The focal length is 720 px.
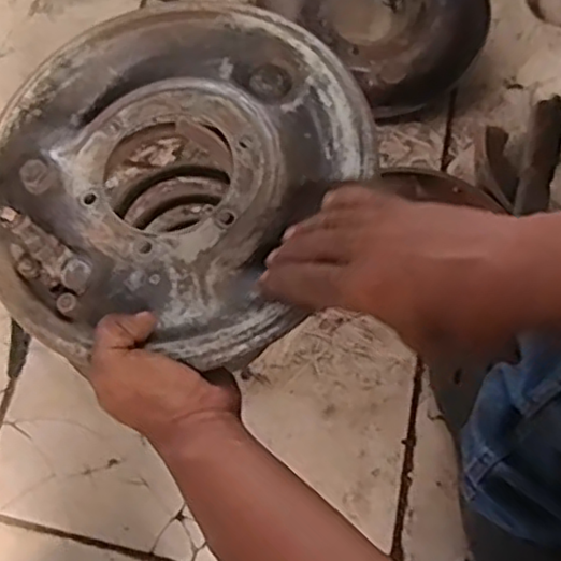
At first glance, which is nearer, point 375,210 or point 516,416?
point 375,210

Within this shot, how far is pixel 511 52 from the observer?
0.904 metres

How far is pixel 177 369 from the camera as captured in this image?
420mm

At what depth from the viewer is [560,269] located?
344 mm

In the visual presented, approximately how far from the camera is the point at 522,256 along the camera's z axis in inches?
13.77

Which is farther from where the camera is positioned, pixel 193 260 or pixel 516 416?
pixel 516 416

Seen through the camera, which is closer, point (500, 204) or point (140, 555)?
point (140, 555)

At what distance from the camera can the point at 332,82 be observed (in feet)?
1.585

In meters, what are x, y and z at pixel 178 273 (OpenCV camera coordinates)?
(-0.065, -0.005, 0.461)

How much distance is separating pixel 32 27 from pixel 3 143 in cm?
46.5

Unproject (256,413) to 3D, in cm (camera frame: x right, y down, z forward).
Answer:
(-2.5, 13.3, 73.5)

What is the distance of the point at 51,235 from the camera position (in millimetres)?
466

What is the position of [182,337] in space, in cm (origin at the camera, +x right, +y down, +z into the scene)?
(-6.2, 3.6, 44.9)

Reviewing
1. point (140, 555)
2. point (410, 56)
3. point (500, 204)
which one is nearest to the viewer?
point (140, 555)

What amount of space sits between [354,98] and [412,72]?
1.366 feet

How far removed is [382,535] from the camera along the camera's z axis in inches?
27.22

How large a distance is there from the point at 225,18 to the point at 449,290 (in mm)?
276

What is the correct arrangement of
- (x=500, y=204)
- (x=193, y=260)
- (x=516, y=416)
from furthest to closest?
(x=500, y=204)
(x=516, y=416)
(x=193, y=260)

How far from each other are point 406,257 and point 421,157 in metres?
0.494

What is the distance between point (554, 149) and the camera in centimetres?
80.2

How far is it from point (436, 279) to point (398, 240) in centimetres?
3.1

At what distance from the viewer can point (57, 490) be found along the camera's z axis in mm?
707

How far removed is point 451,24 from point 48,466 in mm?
673
